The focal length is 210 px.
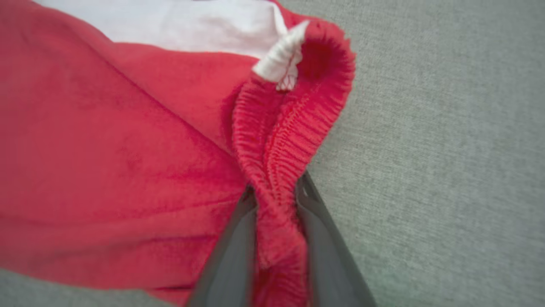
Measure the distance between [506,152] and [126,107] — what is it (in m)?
0.189

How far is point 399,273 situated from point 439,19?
15.3 cm

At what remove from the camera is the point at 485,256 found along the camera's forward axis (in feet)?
0.280

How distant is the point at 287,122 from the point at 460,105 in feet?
0.315

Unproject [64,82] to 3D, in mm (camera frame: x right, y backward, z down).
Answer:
(-108, -104, -36)

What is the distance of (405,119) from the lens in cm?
10.6

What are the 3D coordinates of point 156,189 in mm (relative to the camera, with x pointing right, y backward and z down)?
(-51, -92, 16)

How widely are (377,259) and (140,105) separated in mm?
130

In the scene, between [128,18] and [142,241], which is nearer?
[142,241]

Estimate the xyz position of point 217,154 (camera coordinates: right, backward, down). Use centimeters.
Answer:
(-2.4, -9.3, 0.1)

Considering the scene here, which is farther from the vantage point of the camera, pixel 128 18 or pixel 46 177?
pixel 128 18

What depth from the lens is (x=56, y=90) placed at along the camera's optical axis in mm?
104

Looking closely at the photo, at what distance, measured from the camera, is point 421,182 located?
0.314 ft

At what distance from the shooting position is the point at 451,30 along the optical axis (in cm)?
12.6

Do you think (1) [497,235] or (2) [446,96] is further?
(2) [446,96]

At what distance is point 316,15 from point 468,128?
10.7 cm

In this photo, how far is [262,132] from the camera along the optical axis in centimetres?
8.7

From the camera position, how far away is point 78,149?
97 millimetres

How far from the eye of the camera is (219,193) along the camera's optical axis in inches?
3.54

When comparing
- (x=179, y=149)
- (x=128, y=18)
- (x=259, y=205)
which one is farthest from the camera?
(x=128, y=18)

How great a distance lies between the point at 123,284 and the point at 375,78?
0.156 meters

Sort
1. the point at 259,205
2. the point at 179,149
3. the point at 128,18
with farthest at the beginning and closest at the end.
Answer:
the point at 128,18
the point at 179,149
the point at 259,205

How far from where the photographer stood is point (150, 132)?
0.097 metres
